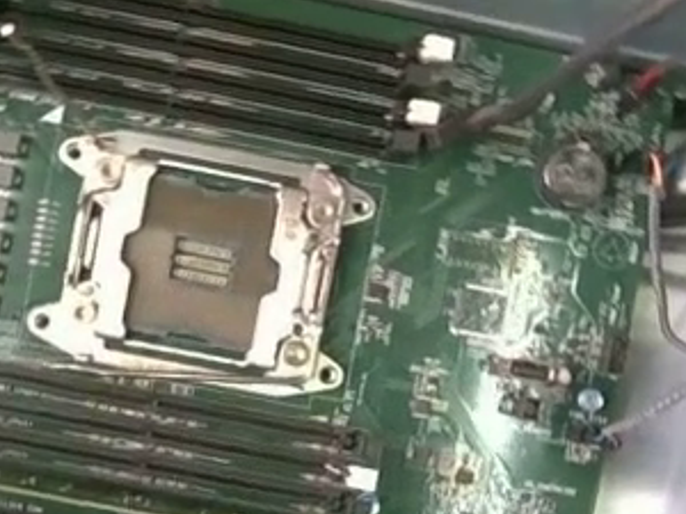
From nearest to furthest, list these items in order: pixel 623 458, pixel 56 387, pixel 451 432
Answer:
pixel 56 387 → pixel 451 432 → pixel 623 458

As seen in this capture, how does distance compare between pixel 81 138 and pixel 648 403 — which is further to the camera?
pixel 648 403

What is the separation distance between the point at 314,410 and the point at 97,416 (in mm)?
70

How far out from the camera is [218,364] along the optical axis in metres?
0.287

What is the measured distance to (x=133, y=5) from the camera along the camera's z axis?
292mm

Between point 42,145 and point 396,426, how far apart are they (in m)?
0.147

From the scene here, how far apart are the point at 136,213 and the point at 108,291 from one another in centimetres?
2.6

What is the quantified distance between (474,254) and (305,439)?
0.082m

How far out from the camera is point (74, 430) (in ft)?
0.916

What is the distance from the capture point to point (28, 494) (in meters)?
0.275

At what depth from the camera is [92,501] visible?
0.908 ft

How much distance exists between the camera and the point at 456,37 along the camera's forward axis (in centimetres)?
31.0

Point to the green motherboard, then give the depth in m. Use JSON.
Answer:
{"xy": [190, 373], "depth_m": 0.286}

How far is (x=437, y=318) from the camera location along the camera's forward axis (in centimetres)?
30.2

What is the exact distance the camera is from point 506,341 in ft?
0.999

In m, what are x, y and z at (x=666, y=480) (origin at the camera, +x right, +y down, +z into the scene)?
(0.113, 0.079, 0.325)

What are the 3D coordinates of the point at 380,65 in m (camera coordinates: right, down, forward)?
(0.011, -0.061, 0.304)

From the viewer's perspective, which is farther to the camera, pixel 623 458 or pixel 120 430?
pixel 623 458
